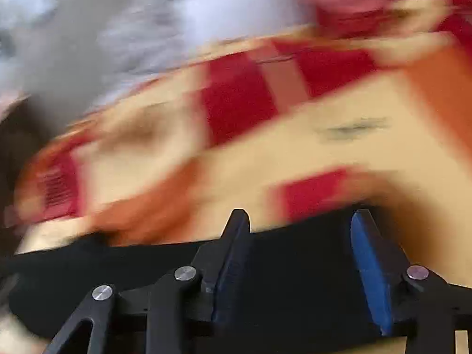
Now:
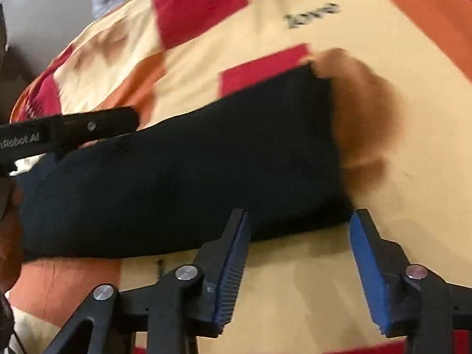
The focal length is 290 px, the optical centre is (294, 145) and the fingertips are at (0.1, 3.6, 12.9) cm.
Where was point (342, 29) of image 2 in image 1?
[382, 147]
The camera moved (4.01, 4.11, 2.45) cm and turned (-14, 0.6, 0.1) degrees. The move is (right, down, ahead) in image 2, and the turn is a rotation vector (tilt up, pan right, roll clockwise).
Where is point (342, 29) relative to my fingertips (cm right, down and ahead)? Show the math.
In image 1: (382, 147)
Lens distortion: too large to triangulate
Depth by eye ~ 24.8 cm
Right of the camera ~ 4.4 cm
Down from the camera ~ -10.6 cm
From the fingertips = (right, down, depth) - fingertips = (4.4, -10.6, 24.8) - (0.1, 3.6, 12.9) = (4.3, -14.2, 11.9) cm
Between the fingers? no
